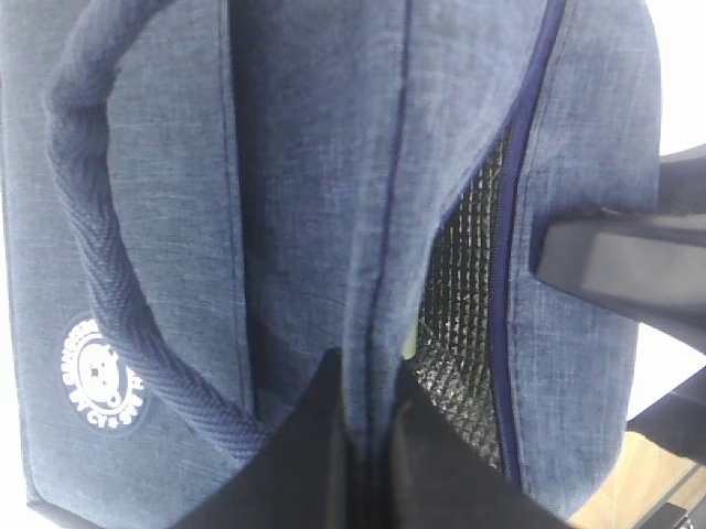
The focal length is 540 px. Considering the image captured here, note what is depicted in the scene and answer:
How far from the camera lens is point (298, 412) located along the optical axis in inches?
3.60

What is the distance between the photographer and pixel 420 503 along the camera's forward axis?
65 millimetres

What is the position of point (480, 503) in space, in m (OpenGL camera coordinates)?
(0.015, -0.031, -0.065)

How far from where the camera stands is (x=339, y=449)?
0.08m

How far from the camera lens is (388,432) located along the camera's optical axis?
85 millimetres

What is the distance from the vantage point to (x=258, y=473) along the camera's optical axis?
0.238 ft

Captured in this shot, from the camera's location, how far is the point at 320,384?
10.0 centimetres

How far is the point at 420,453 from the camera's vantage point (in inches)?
3.06

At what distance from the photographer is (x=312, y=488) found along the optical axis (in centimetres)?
6.9

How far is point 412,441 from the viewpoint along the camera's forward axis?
0.08 m
